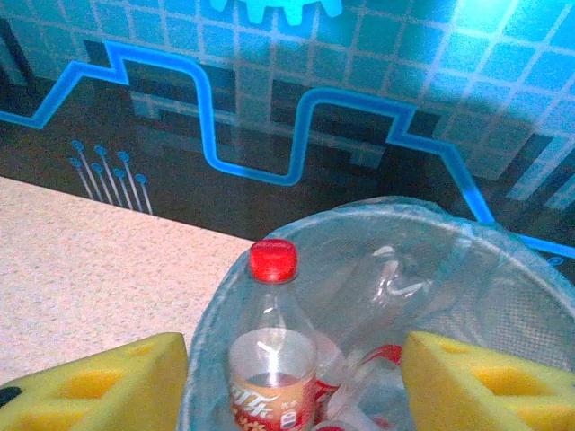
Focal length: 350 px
[request] How far must the arm move sideways so the gripper is aligned with the translucent pale blue bag seen at (x=499, y=298)?
[reply] right: 15.7 centimetres
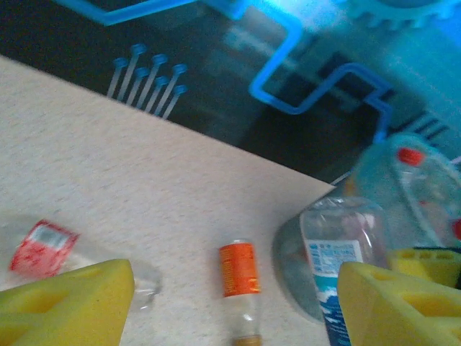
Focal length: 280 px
[request] How far must the arm move sideways so the gripper is aligned with the red label seen at (x=45, y=248)?
[reply] left: 20.3 centimetres
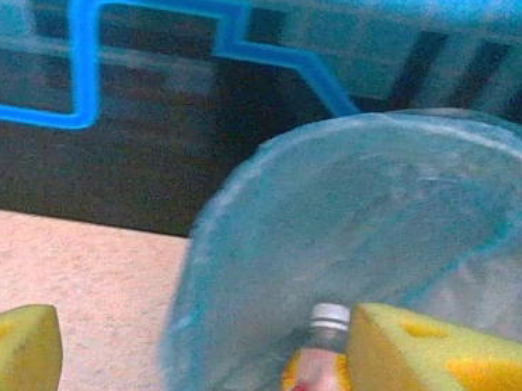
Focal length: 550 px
[request] How far must the arm move sideways so the gripper is aligned with the white cap seen at (x=326, y=314)?
[reply] right: 10.4 centimetres
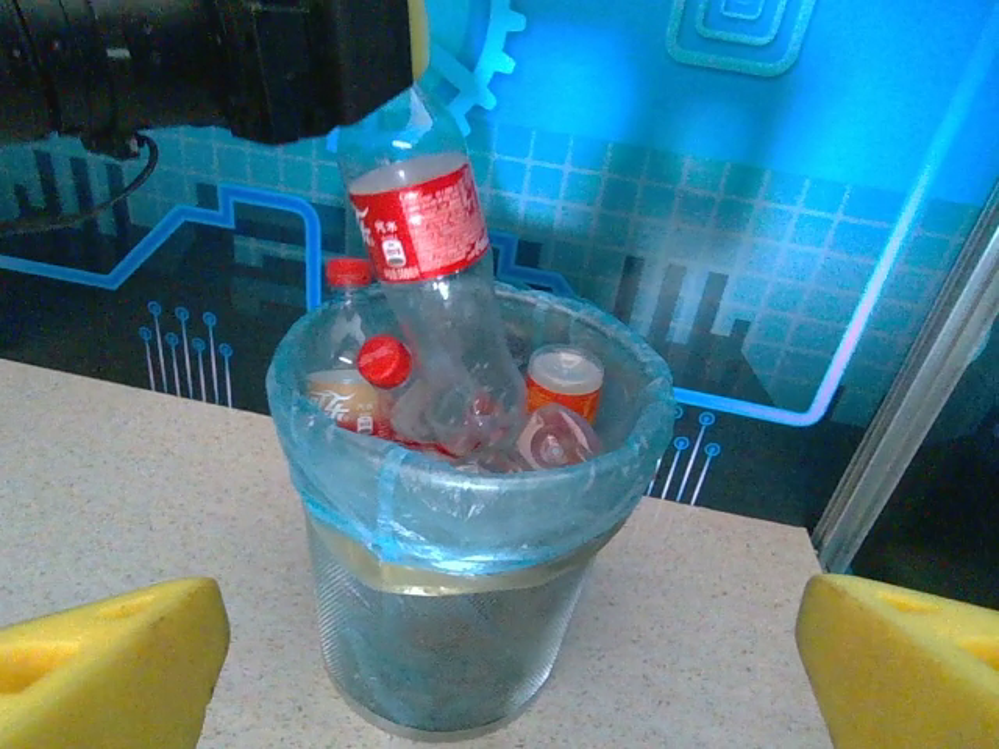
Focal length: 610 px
[request] How far must the arm move sideways so the gripper is aligned with the red label seen at (x=422, y=230)?
[reply] left: 4.0 centimetres
